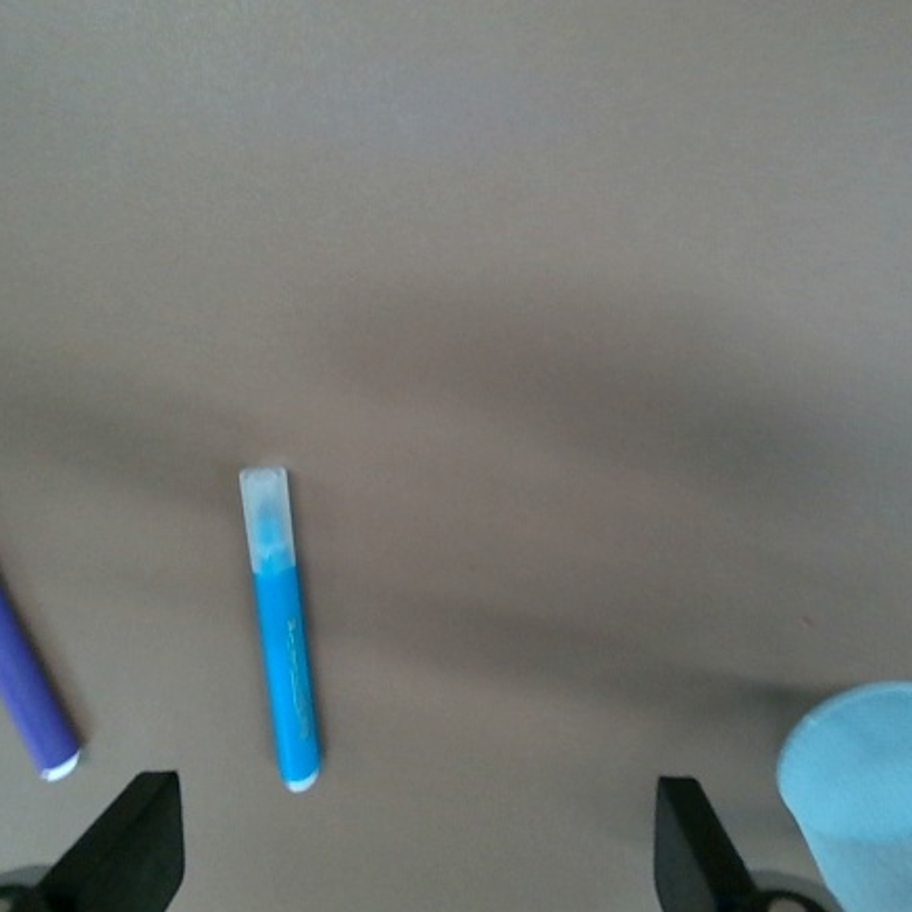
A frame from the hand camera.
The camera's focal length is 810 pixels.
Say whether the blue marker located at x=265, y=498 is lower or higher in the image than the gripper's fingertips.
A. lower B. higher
B
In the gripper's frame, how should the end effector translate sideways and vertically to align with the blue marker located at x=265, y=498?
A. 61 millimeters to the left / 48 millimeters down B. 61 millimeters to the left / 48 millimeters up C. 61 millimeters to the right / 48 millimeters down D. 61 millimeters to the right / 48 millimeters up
B
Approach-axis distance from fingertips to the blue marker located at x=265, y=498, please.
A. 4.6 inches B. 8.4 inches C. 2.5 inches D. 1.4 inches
A
